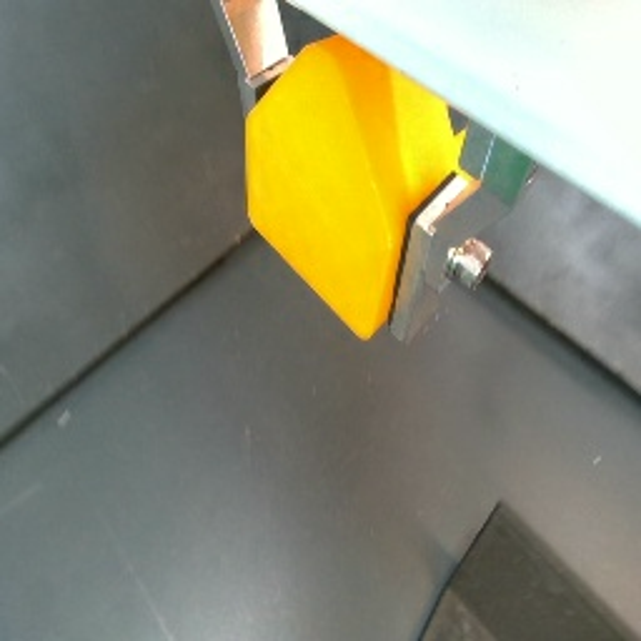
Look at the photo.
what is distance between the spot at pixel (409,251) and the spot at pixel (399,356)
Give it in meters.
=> Looks like 0.141 metres.
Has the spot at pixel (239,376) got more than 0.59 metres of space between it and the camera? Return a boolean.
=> false
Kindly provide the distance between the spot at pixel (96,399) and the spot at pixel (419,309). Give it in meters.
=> They're about 0.198 metres apart.
